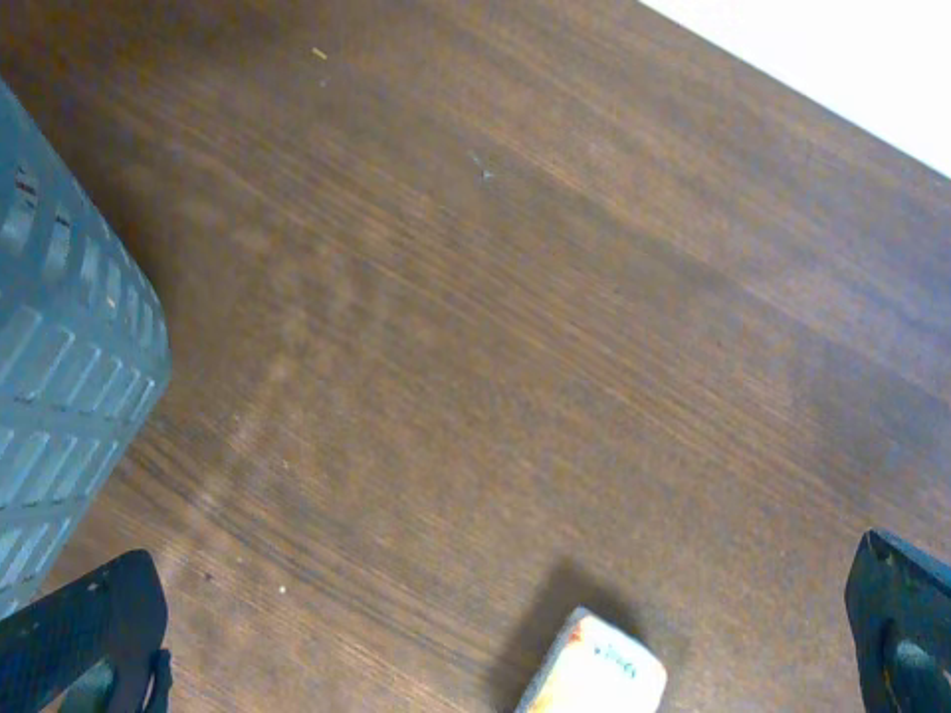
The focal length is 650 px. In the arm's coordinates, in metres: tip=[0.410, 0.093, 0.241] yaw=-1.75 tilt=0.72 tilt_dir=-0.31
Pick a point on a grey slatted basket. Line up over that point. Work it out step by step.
Grey slatted basket: at (10, 335)
Spot straight below the gripper: (432, 540)
Error right in the image: about -0.126 m
Error up in the image: about 0.058 m
Image right, in the arm's axes = (cos(yaw), sin(yaw)) = (cos(-1.75), sin(-1.75)) = (-0.178, -0.984)
Image up, in the arm's axes = (-sin(yaw), cos(yaw)) = (0.984, -0.178)
Move = error right * image right + error up * image up = -0.126 * (-0.178, -0.984) + 0.058 * (0.984, -0.178) = (0.080, 0.114) m
Goal = tip + move = (0.410, 0.093) + (0.080, 0.114) = (0.490, 0.207) m
Distance to move = sqrt(0.080^2 + 0.114^2) = 0.139 m
Lined up already (within 0.02 m)? 0.139 >= 0.02, so no
